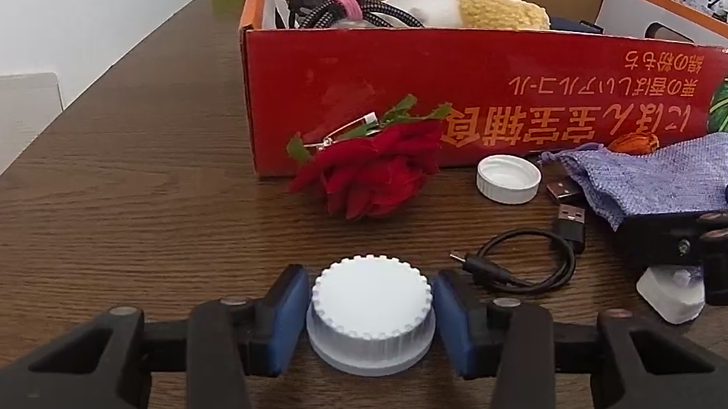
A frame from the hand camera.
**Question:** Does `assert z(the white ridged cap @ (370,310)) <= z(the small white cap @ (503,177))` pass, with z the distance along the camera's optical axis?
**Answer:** yes

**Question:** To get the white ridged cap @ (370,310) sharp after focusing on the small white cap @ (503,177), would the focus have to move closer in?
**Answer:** yes

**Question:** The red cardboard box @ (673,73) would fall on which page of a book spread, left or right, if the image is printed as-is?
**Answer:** right

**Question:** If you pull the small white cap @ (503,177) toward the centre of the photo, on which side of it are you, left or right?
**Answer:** left

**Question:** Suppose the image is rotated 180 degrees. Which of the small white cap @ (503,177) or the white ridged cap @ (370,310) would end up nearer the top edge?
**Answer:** the white ridged cap

